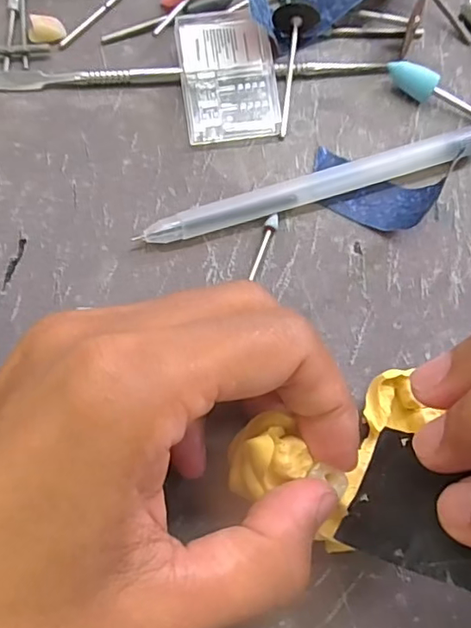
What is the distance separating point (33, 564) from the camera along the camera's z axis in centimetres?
9.0

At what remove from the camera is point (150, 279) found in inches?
7.08

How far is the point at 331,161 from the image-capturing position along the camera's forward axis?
20.2cm

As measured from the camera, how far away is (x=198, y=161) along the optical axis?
0.196 m

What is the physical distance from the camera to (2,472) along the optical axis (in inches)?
3.62

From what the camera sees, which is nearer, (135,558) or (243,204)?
(135,558)

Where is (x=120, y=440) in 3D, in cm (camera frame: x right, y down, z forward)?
(-2.1, 2.4, 9.5)

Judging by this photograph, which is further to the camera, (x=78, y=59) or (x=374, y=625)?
(x=78, y=59)

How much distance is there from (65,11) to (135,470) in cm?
19.0

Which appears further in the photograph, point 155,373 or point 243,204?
point 243,204

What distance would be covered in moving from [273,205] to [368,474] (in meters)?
0.096

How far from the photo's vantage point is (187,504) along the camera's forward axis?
0.160 m

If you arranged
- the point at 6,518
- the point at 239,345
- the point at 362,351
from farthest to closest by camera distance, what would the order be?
1. the point at 362,351
2. the point at 239,345
3. the point at 6,518

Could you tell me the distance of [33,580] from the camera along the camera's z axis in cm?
8.9

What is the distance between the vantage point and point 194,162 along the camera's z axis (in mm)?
195

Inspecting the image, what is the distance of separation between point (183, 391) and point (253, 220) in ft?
0.327

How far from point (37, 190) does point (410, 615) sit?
18.4 cm

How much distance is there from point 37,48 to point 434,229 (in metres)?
0.161

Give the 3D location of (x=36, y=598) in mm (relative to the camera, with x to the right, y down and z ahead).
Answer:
(-37, 52, 90)

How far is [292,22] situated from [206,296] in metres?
0.129

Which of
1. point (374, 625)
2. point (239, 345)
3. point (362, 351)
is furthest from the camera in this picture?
point (362, 351)

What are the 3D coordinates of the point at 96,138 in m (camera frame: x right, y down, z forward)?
(-0.051, -0.063, 0.194)

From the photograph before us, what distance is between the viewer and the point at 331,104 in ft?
0.687
